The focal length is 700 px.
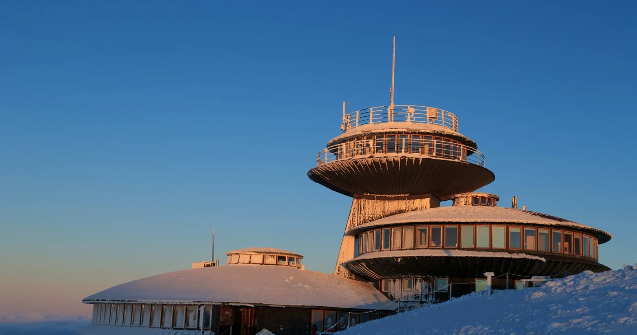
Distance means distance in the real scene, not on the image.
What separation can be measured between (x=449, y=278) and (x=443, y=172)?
395 inches

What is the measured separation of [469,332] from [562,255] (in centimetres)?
2282

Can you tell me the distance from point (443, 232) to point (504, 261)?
4.05m

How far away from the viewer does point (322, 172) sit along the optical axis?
55.3 m

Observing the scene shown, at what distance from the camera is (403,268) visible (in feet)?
149

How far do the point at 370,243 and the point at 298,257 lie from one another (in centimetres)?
1098

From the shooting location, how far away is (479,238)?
43031mm

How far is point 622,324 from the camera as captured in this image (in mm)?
19188

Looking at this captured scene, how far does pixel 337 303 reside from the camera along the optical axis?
46.3 metres

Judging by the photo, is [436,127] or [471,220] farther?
[436,127]

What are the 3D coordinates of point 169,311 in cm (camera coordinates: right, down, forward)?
(-990, 960, 4650)

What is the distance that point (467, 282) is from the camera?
44469 millimetres

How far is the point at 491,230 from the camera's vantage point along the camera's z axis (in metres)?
43.0

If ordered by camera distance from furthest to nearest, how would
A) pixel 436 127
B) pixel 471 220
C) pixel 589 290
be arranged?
pixel 436 127 > pixel 471 220 > pixel 589 290

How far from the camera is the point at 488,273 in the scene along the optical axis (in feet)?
98.9

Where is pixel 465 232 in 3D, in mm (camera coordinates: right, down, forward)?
(9083, 4056, 43406)

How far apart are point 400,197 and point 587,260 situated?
1557 cm

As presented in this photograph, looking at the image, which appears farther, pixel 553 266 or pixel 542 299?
pixel 553 266

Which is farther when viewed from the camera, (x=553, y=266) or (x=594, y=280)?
(x=553, y=266)

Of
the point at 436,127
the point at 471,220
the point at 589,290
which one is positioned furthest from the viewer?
the point at 436,127

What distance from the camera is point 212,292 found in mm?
45562

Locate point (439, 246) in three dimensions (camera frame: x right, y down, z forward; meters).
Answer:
(7.56, 4.95, 43.69)

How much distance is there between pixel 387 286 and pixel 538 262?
11.3m
